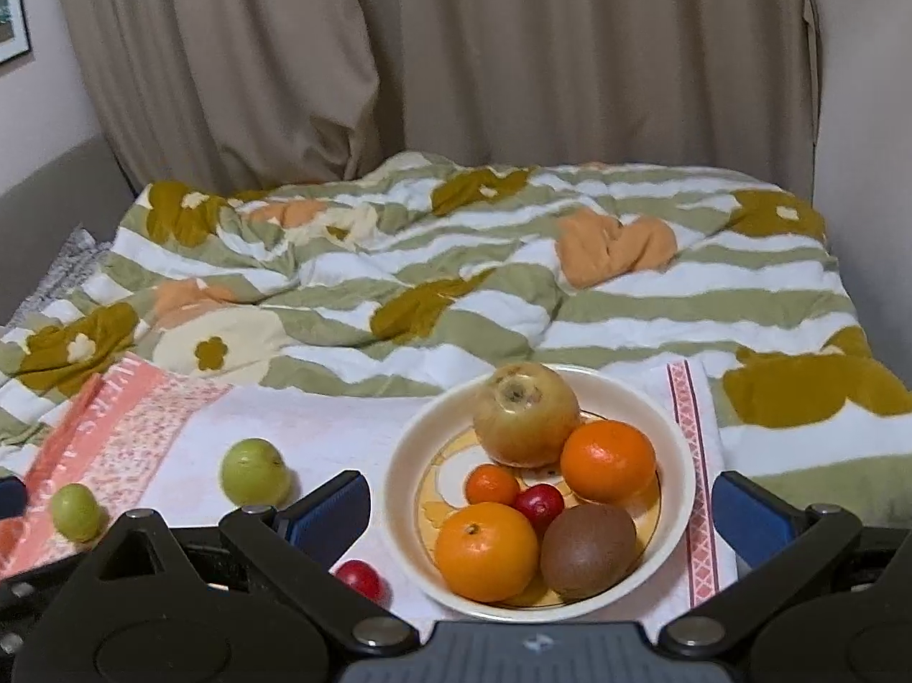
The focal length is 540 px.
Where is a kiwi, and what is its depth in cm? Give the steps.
Pixel: (591, 544)
Edge pixels: (540, 551), (636, 551)
Size in pixels = 636 − 540 = 96 px
Real size ≈ 5.1 cm
Distance from the camera = focal length × real size / size in pixels = 540 × 5.1 / 96 = 28.7 cm
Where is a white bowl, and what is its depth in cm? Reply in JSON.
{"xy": [447, 417], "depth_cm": 38.6}
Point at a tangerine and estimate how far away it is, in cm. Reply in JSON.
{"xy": [486, 551], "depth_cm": 26.8}
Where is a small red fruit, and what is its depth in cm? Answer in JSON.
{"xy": [538, 502], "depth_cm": 30.7}
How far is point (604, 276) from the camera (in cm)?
87.6
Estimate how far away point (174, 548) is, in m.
0.069
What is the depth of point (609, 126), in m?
1.316
